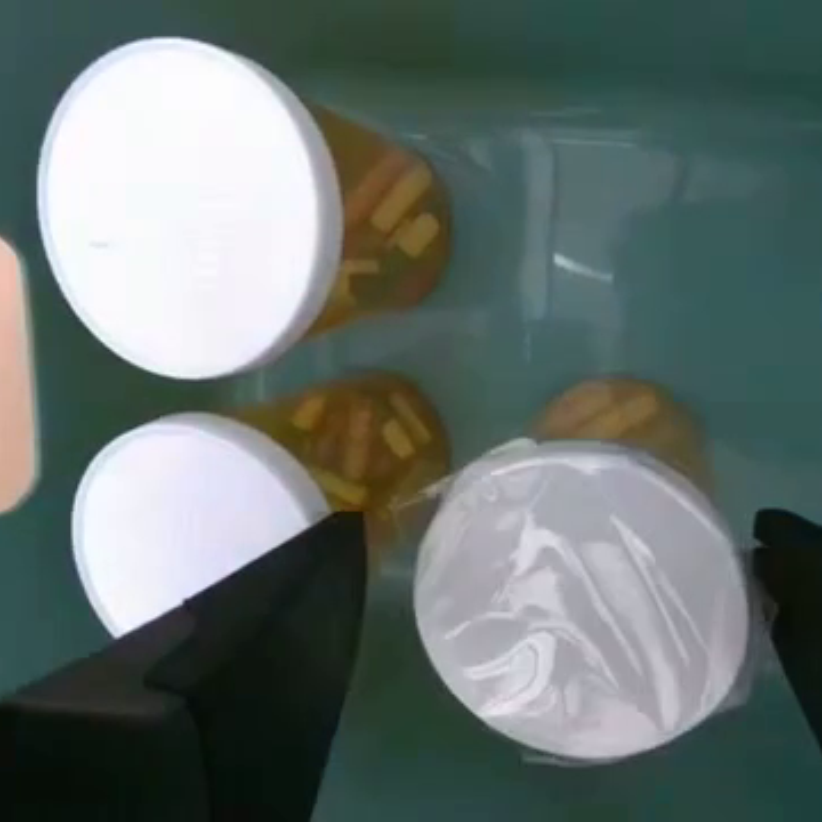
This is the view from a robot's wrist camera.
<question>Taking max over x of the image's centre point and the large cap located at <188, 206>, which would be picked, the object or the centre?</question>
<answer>The centre.</answer>
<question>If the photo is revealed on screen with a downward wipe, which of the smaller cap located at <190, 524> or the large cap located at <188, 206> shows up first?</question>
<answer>The large cap.</answer>
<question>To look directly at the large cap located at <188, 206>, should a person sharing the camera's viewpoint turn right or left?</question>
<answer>Left.</answer>
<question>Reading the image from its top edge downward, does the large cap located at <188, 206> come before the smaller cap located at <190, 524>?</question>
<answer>Yes.</answer>
